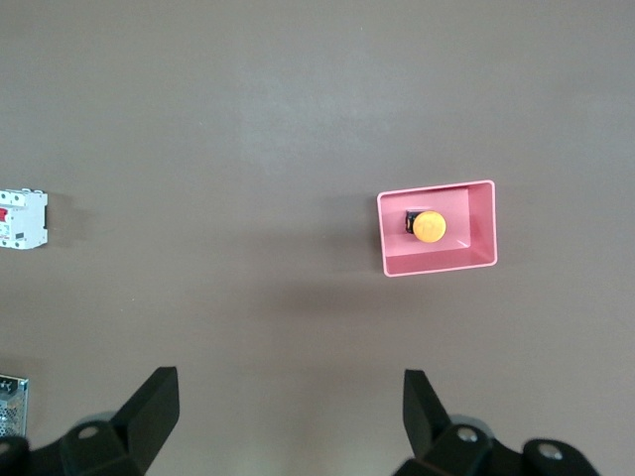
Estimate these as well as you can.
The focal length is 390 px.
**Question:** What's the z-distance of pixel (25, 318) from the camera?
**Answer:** 587 mm

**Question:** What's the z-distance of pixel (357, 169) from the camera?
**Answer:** 536 mm

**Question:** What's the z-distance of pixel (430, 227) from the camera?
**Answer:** 465 mm

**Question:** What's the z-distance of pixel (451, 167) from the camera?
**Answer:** 533 mm

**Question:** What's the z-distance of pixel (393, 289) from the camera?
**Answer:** 566 mm

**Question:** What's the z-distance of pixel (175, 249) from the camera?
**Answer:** 562 mm

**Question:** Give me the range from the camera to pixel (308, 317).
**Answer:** 577 mm

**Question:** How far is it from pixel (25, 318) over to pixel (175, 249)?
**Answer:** 267 mm

